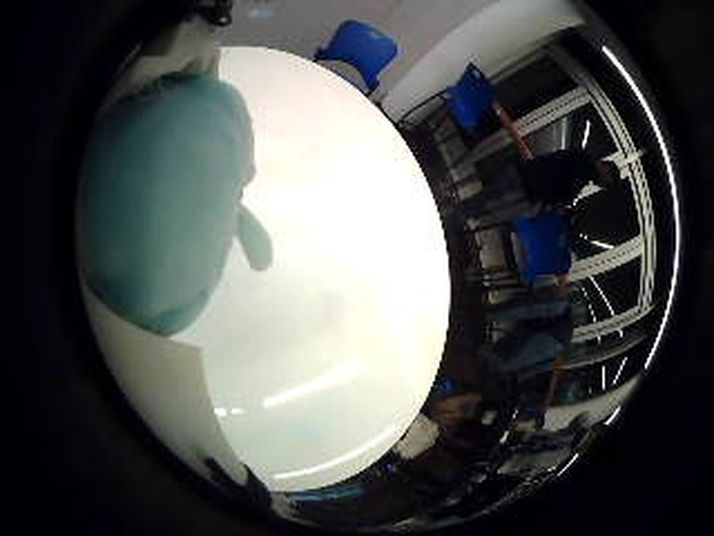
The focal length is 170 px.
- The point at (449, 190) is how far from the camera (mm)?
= 2158
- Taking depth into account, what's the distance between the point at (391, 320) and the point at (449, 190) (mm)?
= 2227
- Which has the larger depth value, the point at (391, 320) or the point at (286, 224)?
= point at (391, 320)
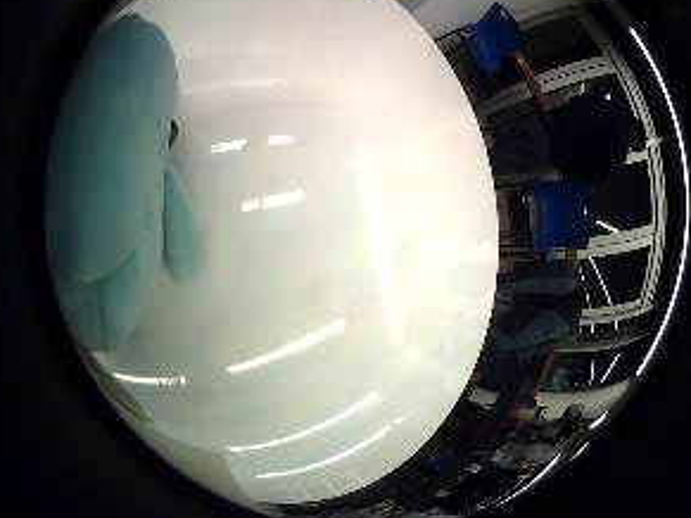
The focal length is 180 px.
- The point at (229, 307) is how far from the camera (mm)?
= 80
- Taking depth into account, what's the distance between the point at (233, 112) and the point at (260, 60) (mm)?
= 44
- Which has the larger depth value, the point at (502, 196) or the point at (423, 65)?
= point at (502, 196)
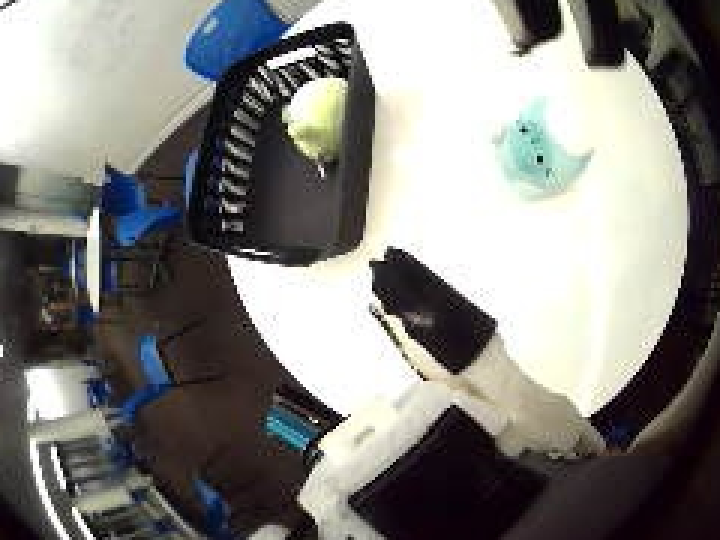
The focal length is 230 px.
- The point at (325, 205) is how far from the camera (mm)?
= 370
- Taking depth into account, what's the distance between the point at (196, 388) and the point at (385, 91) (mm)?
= 2649
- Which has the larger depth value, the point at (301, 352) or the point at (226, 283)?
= point at (226, 283)
